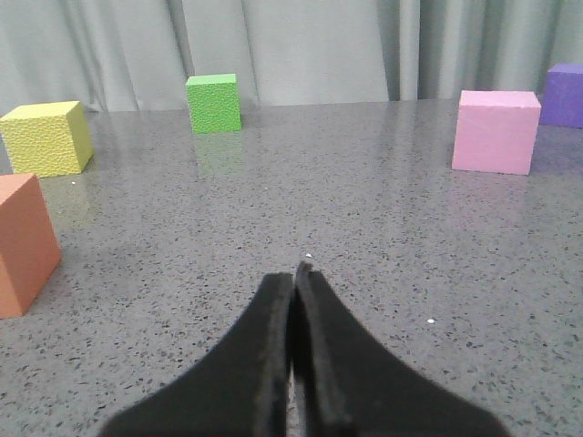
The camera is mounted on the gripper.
If paint floods the photo upward from the bottom, does the green cube at (213, 95) stay clear of it longer than the orange cube at (29, 246)?
A. no B. yes
B

If I poke the right side of the green cube at (213, 95), as seen in the image, does it move closer to the pink cube at (496, 120)?
A. no B. yes
A

Drawing a vertical line through the green cube at (213, 95), how many of the pink cube at (496, 120) and the green cube at (213, 95) lie strictly to its left in the picture: none or one?
A. one B. none
B

Would the yellow cube at (47, 140) be in the half of this photo touching the neighbouring image if the neighbour went on the left?
A. yes B. no
A

Swinging the camera left or right: which one points it more at the orange cube at (29, 246)?
A. right B. left
B

Which of the pink cube at (496, 120) or the orange cube at (29, 246) leaves more empty space between itself and the bottom of the image?
A. the pink cube B. the orange cube
A

